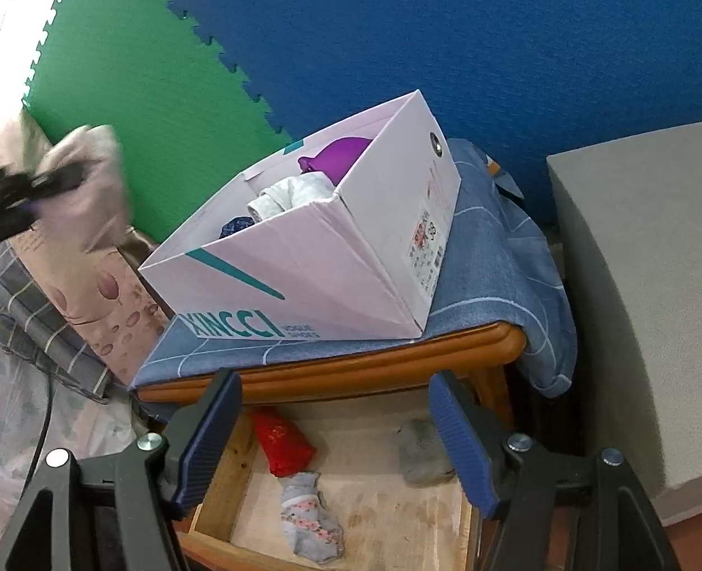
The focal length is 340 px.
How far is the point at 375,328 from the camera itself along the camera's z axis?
0.232 metres

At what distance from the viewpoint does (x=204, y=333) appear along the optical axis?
0.371m

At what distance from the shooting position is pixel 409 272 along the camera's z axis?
0.718ft

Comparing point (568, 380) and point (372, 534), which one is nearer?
point (568, 380)

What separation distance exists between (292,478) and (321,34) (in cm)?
65.4

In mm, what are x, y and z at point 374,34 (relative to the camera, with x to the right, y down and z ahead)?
(40, -375, 414)

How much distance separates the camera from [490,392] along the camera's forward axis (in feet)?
0.917

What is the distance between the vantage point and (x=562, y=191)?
0.333 metres

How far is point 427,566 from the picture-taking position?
26.6cm

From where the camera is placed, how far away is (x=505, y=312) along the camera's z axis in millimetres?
206

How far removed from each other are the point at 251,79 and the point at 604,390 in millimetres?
675

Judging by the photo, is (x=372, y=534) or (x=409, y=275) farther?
(x=372, y=534)

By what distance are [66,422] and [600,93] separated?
5.468ft

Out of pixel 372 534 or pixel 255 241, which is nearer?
pixel 255 241

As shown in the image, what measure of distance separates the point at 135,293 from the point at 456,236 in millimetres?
802

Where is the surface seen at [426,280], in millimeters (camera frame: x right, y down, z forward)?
(54, -4, 239)

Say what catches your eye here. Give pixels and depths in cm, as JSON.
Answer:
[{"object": "grey cloth", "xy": [421, 453], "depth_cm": 34.2}, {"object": "open wooden drawer", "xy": [396, 570], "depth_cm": 27.5}, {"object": "floral sock", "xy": [310, 516], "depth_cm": 35.5}, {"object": "white box", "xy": [340, 273], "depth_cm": 20.6}, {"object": "blue cloth", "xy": [485, 273], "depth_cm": 23.7}, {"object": "pink curtain", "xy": [77, 296], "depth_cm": 68.8}]

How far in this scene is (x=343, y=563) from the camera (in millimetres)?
306
